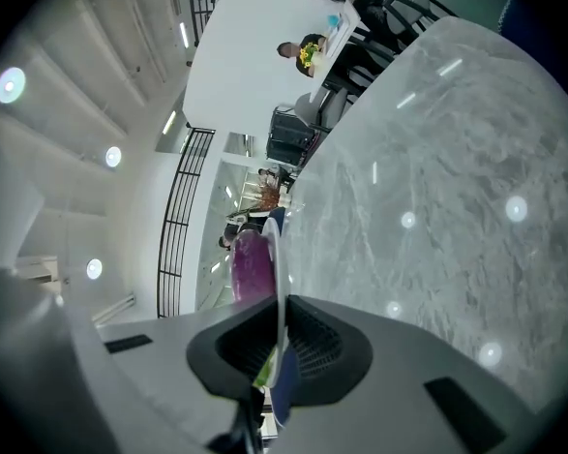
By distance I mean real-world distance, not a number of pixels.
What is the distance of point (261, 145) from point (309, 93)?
6.199m

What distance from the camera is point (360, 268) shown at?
0.799 feet

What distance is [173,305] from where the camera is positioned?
11.389 ft

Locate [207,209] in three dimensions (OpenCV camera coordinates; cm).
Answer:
(-209.7, -47.6, 375.1)

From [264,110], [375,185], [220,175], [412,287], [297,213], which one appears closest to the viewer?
[412,287]

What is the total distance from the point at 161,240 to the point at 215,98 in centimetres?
397.0

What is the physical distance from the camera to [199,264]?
149.80 inches

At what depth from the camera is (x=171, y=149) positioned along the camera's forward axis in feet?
14.830

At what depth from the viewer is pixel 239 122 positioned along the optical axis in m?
3.313

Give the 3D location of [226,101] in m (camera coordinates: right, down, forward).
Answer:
(-1.311, -2.862, 2.603)

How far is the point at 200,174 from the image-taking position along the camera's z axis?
3.711 metres

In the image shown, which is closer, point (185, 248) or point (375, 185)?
point (375, 185)

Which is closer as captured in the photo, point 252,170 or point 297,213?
point 297,213

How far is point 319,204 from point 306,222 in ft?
0.410

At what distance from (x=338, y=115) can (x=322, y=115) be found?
1.950m

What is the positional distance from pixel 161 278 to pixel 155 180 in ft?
9.585

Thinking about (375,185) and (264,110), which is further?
(264,110)

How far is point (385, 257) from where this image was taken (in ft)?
0.637

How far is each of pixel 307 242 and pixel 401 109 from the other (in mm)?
466

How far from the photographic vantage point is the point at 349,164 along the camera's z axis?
13.10 inches

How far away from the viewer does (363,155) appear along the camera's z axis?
0.923ft

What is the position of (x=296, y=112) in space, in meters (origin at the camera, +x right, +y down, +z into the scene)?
(0.132, -1.239, 1.348)

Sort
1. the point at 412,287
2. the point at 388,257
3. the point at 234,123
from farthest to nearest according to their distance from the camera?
1. the point at 234,123
2. the point at 388,257
3. the point at 412,287
